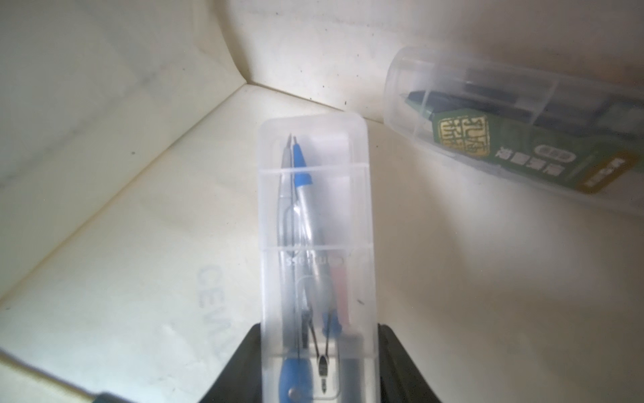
distance camera to the spot at column 155, row 245	0.132m
the spot at column 271, row 329 or the spot at column 138, row 100 in front	the spot at column 271, row 329
front-most of the spot at column 390, row 340, the spot at column 386, row 54	the spot at column 390, row 340
spatial distance the spot at column 155, row 245 to the spot at column 318, row 46	0.151m
